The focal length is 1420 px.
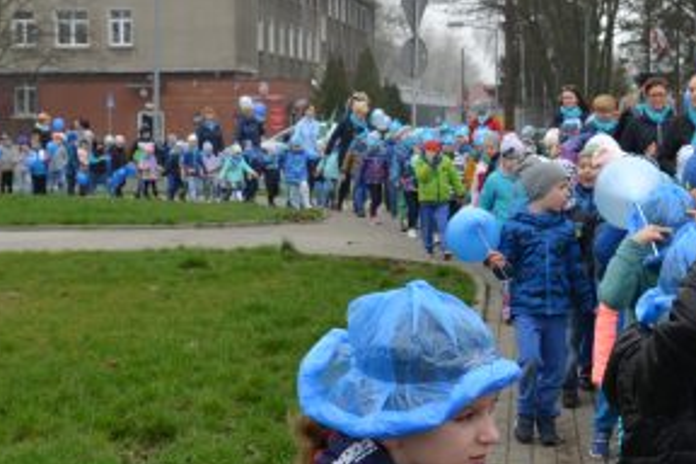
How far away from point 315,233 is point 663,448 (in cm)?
1726

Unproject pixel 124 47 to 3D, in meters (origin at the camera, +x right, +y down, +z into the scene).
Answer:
(-10.26, -8.53, 66.39)

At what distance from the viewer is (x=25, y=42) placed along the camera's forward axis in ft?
219

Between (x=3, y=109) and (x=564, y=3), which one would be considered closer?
(x=564, y=3)

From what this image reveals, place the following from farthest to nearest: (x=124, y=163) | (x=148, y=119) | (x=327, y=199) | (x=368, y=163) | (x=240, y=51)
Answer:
(x=240, y=51)
(x=148, y=119)
(x=124, y=163)
(x=327, y=199)
(x=368, y=163)

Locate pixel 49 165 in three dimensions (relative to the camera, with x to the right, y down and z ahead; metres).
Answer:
(-7.19, -1.61, 34.96)

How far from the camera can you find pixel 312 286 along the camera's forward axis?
1326 centimetres

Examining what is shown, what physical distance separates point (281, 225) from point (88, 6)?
1857 inches

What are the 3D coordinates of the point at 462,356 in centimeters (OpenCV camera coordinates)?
(21, 23, 263)

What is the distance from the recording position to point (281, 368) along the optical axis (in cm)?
949

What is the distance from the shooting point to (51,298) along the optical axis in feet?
41.5

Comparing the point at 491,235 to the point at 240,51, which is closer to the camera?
the point at 491,235

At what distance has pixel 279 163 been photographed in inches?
1122

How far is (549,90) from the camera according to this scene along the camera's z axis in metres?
50.2

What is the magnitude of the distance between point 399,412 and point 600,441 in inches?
225

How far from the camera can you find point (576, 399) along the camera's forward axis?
9512mm

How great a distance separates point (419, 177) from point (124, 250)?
3.95m

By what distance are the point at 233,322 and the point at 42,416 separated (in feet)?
10.7

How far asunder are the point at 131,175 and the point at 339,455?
34.3 metres

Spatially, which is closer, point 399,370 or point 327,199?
point 399,370

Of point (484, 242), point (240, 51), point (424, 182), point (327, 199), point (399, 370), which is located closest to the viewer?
point (399, 370)

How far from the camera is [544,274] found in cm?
830

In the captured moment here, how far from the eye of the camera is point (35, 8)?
66653mm
